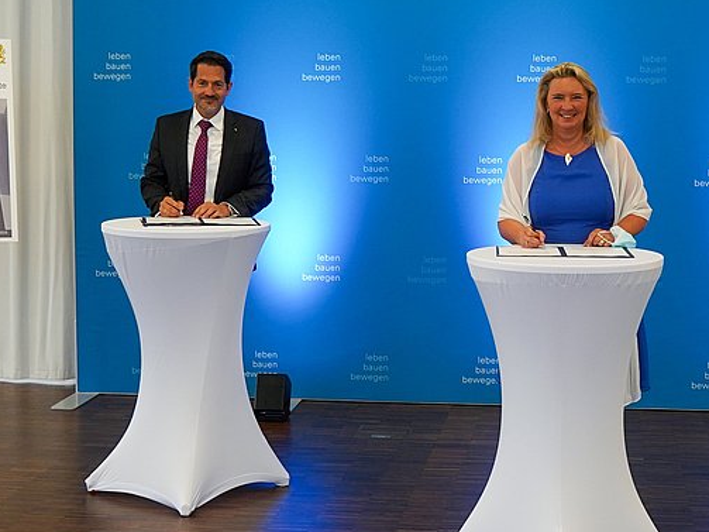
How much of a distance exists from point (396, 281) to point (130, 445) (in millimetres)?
1889

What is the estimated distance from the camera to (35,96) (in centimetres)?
683

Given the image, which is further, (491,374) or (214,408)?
(491,374)

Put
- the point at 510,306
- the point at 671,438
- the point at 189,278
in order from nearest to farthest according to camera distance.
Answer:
the point at 510,306 → the point at 189,278 → the point at 671,438

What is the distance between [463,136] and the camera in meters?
6.33

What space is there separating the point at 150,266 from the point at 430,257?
202 cm

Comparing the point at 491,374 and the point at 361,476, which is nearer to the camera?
the point at 361,476

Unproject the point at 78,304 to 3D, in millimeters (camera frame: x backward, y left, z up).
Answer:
(-6650, 1332, -183)

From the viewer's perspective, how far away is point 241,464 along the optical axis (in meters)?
5.00

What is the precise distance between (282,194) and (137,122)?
0.78 meters

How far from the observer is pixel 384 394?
6.51 m

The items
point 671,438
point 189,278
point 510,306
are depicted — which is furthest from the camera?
point 671,438

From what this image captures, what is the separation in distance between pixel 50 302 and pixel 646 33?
3.20 meters

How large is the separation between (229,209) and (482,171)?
5.23ft

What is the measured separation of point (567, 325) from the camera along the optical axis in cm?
391

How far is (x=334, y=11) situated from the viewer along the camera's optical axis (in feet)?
20.9

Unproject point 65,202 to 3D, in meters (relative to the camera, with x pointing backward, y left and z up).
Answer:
(-6.88, 1.44, 0.32)

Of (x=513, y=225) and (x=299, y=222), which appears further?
(x=299, y=222)

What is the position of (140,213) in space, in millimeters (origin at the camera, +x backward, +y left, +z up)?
(-6550, 1019, 248)

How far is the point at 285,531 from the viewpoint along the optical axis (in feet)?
15.0

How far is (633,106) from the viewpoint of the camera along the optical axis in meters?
6.21

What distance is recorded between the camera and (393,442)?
5.77m

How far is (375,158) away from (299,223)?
47cm
